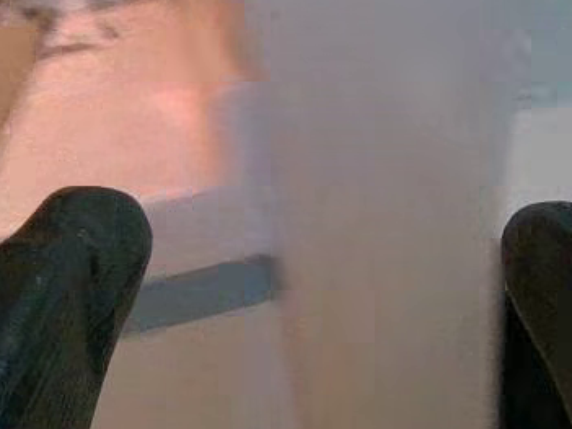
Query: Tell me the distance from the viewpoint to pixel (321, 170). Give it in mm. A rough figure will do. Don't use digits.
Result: two hundred twenty-one millimetres
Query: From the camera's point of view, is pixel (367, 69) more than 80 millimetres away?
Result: yes
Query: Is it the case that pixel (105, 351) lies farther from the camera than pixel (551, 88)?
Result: no
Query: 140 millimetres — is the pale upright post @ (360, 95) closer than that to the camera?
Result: no
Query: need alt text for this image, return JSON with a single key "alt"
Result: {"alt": "Blurry close-up from a gripper camera, with two dark fingers on either side of a pale upright surface"}
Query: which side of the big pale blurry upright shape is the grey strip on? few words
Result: to its left
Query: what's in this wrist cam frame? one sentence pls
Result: Two dark gripper fingers frame a blurry, pale greyish upright shape, with a grey strip and a pinkish-orange lit area to its left.
